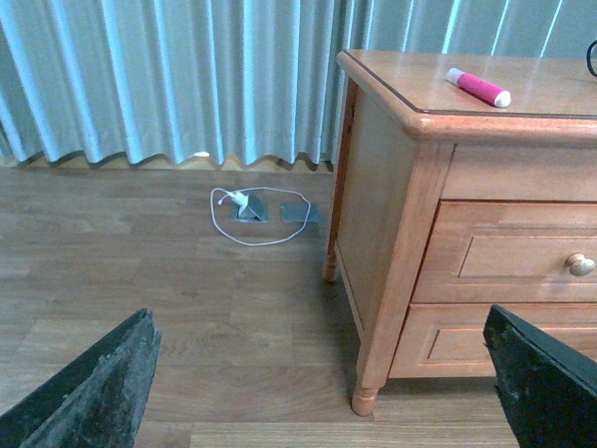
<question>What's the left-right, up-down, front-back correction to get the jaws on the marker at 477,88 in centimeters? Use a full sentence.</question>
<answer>In the end effector's own frame, reaching the marker at 477,88 takes a move of 20.4 cm right, 0.4 cm up and 36.8 cm forward.</answer>
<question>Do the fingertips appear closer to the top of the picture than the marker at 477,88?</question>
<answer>No.</answer>
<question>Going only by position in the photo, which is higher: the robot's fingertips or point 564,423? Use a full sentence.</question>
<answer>In the photo, the robot's fingertips appear higher than point 564,423.</answer>
